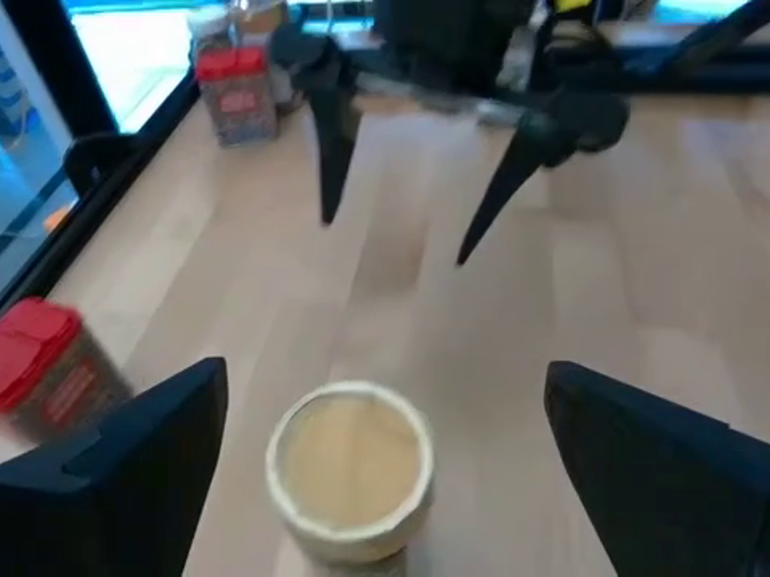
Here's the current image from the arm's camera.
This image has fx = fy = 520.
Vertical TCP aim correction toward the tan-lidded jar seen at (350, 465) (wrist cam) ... down
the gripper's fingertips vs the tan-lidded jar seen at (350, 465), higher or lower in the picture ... higher
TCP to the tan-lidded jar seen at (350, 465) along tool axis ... 5.0 centimetres
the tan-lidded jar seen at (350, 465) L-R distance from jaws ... left: 0.2 centimetres
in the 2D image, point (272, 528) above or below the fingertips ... below
